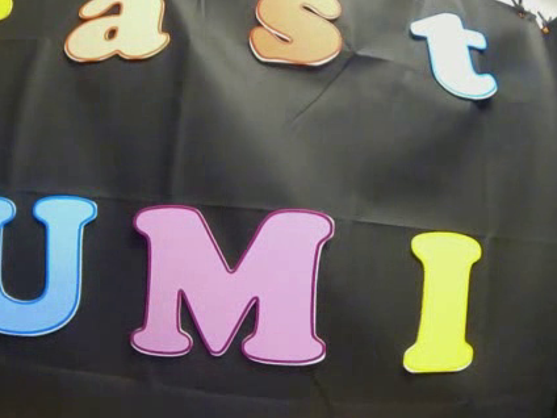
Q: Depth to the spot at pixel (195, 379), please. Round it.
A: Looks like 72 cm.
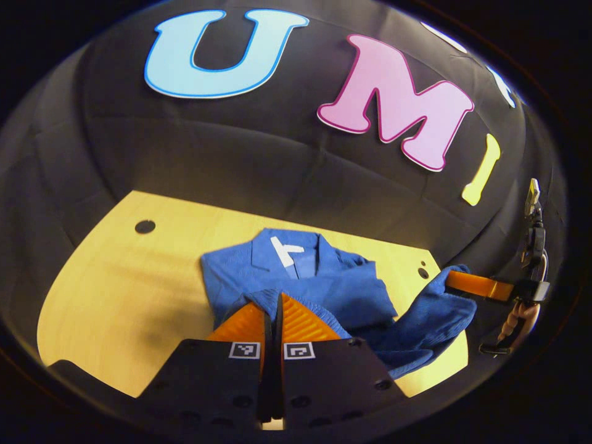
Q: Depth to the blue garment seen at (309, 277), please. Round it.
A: Looks like 42 cm.
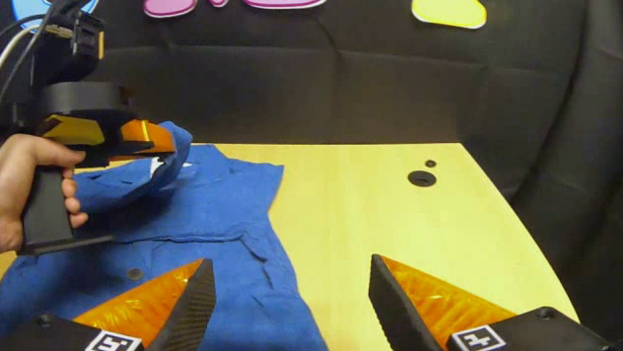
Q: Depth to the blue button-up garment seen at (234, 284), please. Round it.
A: Looks like 35 cm.
